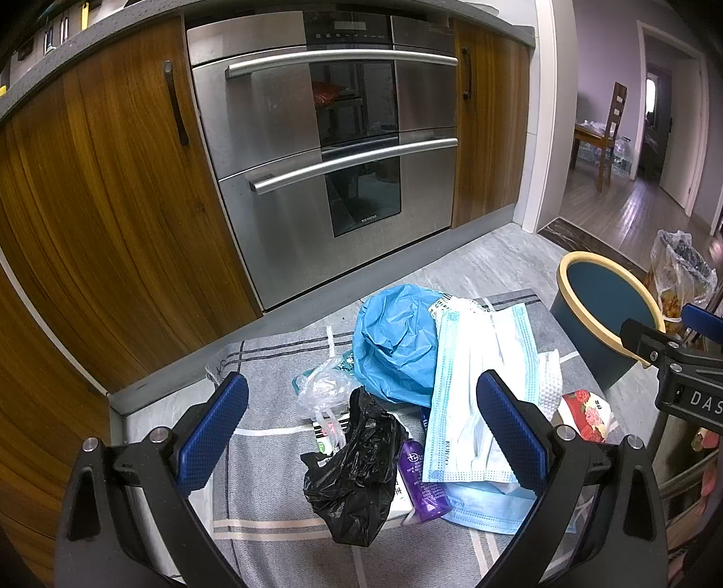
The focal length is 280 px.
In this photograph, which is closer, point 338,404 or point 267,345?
point 338,404

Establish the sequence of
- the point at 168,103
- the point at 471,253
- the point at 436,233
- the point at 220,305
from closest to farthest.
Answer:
the point at 168,103 < the point at 220,305 < the point at 436,233 < the point at 471,253

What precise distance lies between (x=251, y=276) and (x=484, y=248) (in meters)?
0.769

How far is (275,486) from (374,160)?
559mm

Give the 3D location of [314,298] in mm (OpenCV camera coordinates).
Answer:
(-115, 11, 688)

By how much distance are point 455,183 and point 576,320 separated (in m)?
0.537

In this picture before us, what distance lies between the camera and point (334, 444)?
0.869ft

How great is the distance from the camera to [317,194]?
1.752 ft

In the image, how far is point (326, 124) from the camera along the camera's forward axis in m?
0.458

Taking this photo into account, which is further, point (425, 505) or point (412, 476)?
point (412, 476)

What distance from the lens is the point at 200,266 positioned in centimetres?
46.9

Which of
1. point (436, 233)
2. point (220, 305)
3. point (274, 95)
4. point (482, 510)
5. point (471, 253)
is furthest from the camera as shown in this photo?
point (471, 253)

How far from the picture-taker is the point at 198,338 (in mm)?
543

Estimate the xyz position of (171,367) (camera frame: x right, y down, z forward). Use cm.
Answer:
(-44.3, 17.1, 54.0)

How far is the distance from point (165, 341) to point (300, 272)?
13.45 inches

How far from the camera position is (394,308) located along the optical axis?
328 millimetres

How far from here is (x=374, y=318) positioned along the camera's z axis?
0.305m

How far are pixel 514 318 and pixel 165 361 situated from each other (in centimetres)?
65.7

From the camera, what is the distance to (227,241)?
0.478 m

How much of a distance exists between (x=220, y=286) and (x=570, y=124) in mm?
1332

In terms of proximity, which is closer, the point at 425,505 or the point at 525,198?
the point at 425,505

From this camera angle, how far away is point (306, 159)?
480 mm

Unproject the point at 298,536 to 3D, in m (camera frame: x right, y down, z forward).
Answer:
(-0.062, 0.241, 0.201)
